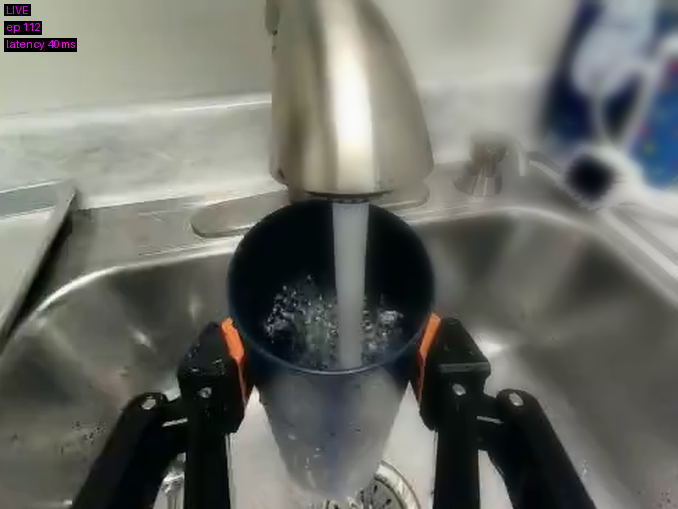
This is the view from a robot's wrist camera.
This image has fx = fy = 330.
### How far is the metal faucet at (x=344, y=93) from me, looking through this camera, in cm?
about 9.4 cm

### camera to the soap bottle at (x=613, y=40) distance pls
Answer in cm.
about 33.7 cm

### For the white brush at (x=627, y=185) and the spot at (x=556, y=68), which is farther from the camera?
the spot at (x=556, y=68)

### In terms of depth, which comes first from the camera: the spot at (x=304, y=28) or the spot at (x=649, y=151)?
the spot at (x=304, y=28)

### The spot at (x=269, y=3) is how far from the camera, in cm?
about 23.6 cm

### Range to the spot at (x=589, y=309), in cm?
about 35.0 cm

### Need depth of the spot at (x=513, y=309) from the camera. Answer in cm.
about 43.1 cm

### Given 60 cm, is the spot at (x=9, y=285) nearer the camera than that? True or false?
true

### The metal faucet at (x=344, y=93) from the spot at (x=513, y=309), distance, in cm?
about 42.0 cm

